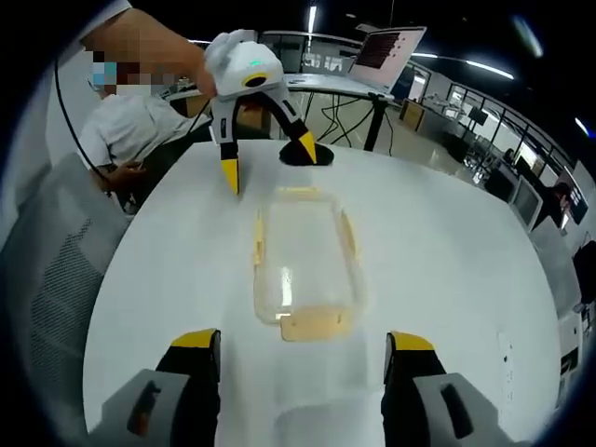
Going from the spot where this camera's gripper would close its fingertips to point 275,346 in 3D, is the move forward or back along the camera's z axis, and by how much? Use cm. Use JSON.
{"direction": "forward", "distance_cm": 2.7}

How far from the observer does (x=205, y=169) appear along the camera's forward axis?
1.040 ft

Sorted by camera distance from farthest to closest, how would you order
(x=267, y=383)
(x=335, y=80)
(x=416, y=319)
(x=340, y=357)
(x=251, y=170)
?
(x=335, y=80) > (x=251, y=170) > (x=416, y=319) > (x=340, y=357) > (x=267, y=383)

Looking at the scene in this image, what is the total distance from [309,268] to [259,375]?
0.399 feet

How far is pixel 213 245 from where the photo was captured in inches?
8.50

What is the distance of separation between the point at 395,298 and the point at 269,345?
0.469ft

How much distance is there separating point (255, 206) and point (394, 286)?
20.6 cm

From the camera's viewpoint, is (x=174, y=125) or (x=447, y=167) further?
(x=447, y=167)

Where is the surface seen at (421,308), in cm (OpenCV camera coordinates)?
(14.3, 8.4, 18.8)

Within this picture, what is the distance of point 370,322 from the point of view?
0.578ft

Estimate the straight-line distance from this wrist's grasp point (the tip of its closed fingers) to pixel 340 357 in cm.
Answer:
6.5

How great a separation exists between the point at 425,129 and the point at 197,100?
14.044ft

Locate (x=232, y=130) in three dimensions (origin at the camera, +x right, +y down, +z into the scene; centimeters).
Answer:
(-8.4, -13.3, 21.0)

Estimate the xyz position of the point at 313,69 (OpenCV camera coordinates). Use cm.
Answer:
(35.4, -424.2, 360.2)

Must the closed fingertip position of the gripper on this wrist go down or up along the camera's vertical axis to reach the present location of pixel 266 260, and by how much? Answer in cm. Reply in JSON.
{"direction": "up", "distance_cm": 3.0}

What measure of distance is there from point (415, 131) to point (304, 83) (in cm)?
440.0

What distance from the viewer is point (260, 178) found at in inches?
12.07

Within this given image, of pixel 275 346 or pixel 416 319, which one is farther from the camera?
pixel 416 319

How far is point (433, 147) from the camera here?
2.983 metres

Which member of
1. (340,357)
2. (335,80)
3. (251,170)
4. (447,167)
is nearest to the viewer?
(340,357)

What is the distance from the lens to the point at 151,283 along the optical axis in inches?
6.78

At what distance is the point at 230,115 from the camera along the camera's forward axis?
7.87 inches

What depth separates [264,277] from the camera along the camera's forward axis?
198 millimetres

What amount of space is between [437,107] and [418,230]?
5.084 metres

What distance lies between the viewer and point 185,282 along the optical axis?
181mm

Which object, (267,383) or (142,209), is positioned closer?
(267,383)

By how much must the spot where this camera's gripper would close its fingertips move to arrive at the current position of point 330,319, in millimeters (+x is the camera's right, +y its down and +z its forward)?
(17, 21, 40)
